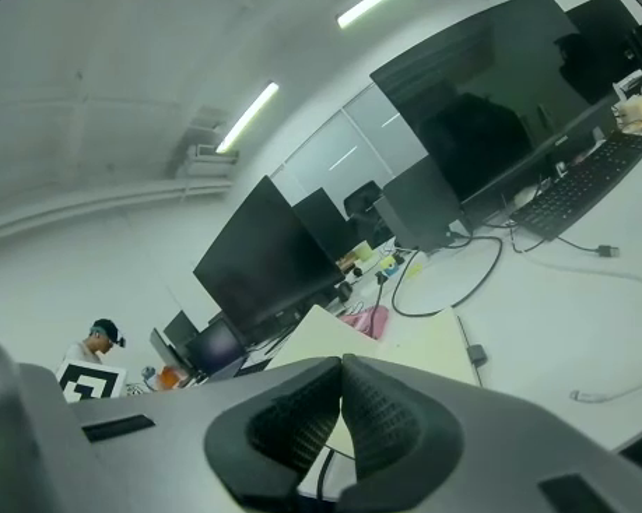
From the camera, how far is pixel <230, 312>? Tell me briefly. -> Roughly 0.92 m.
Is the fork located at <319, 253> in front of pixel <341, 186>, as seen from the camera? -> I can't tell, because I don't see any fork.
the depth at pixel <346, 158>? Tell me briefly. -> 3.13 m from the camera.
